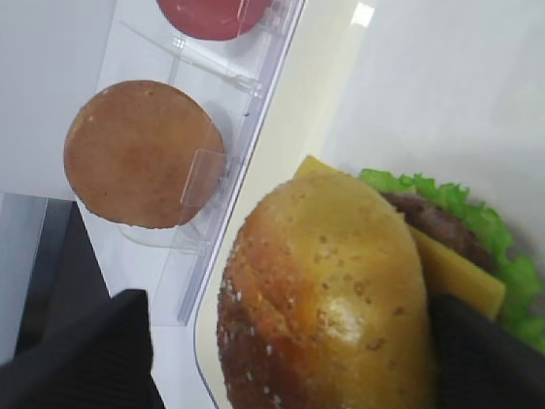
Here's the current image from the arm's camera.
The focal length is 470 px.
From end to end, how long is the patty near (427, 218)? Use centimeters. About 3.6 cm.
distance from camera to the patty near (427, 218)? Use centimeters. About 13.5 cm.
